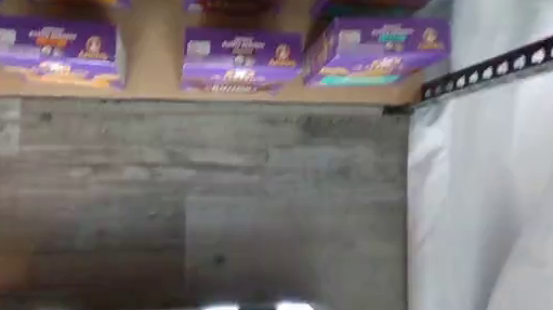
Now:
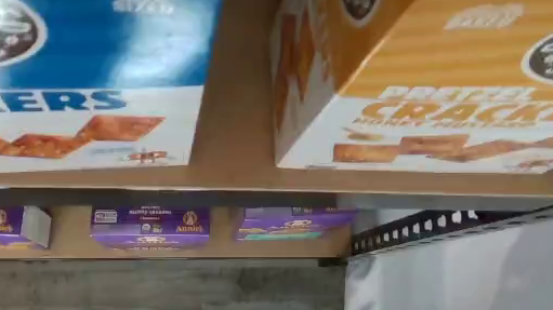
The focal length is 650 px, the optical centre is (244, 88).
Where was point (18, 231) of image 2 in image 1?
[113, 59]
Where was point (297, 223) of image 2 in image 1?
[384, 62]
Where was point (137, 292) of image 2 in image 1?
[207, 134]
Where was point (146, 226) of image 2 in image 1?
[239, 58]
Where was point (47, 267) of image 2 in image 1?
[117, 108]
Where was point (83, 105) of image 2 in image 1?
out of view
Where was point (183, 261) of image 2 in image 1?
[250, 107]
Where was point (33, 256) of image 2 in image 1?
[108, 95]
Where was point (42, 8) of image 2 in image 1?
out of view
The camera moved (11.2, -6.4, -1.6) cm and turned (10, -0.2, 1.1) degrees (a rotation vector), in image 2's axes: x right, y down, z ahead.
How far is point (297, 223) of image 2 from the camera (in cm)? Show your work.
Match in image 1: (384, 62)
Lens distortion: small
Without the rotation = (384, 62) rotated by (-10, 0.2, -1.1) degrees = (388, 173)
Disparity in x = 388 - 297 = 91 px
Pixels from centre = 388 - 244 = 144 px
Depth = (focal length · move right - pixels from centre · move ahead) / disparity = (650 · 11.2 - 144 · (-1.6)) / 91 = (7280 - (-230.4)) / 91 = 7510.4 / 91 = 82.5 cm
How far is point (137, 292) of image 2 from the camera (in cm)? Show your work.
Match in image 1: (207, 134)
Lens distortion: small
Without the rotation = (207, 134) rotated by (-10, 0.2, -1.1) degrees = (210, 251)
Disparity in x = 210 - 137 = 73 px
Pixels from centre = 210 - 244 = -34 px
Depth = (focal length · move right - pixels from centre · move ahead) / disparity = (650 · 11.2 - (-34) · (-1.6)) / 73 = (7280 - 54.4) / 73 = 7225.6 / 73 = 99.0 cm
